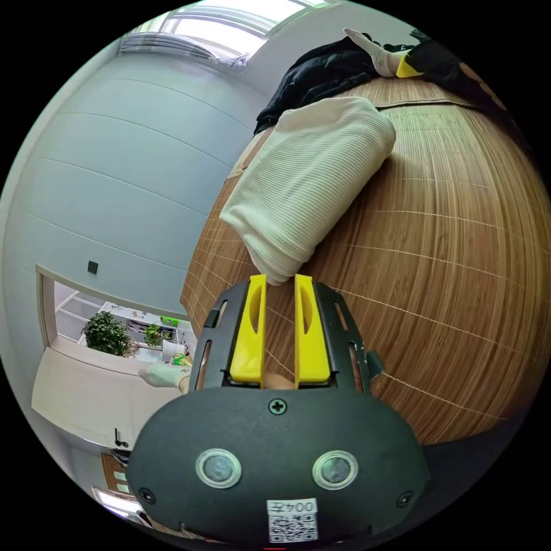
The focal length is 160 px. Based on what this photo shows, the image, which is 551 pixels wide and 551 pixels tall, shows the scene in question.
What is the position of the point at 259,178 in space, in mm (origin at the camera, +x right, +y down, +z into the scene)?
(-54, -284, 395)

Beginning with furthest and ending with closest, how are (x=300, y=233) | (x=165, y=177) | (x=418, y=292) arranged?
1. (x=165, y=177)
2. (x=300, y=233)
3. (x=418, y=292)

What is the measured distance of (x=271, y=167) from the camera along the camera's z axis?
370 millimetres

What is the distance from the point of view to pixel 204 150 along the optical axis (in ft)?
5.593

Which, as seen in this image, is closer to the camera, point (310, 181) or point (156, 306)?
point (310, 181)

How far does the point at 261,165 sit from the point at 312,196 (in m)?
0.231

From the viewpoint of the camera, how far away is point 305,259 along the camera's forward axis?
1.178 feet

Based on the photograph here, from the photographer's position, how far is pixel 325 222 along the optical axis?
31.3 cm

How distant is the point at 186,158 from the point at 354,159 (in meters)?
2.465

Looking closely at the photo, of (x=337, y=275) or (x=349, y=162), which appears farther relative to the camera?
(x=337, y=275)

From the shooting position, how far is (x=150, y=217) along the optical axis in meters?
1.638

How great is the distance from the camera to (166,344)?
10.264 feet

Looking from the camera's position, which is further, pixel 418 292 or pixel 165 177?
pixel 165 177

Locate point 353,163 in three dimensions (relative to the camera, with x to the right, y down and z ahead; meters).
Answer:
(0.141, -0.225, 0.242)

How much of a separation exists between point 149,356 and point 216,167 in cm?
442.6

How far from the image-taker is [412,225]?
0.242m

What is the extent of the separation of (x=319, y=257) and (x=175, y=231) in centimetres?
221.3

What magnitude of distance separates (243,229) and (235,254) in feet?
1.141

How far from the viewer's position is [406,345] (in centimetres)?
21.2

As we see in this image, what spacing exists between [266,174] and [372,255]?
336 millimetres

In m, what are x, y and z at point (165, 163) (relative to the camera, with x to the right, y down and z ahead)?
(-1.533, -1.570, 1.499)

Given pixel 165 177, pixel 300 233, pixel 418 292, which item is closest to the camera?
pixel 418 292

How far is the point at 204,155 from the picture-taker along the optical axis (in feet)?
5.717
